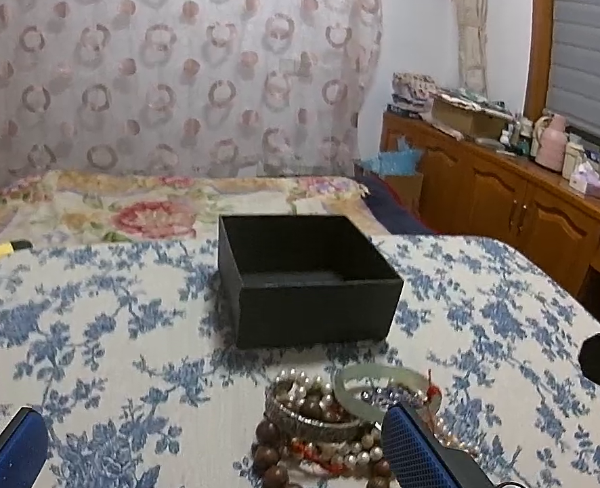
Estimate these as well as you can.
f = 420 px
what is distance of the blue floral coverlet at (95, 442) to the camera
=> 203 mm
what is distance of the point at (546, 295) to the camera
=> 456 mm
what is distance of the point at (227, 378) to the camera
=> 273 mm
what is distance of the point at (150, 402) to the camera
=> 240 mm
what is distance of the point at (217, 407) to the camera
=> 248 mm
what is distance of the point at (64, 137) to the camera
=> 1861 mm
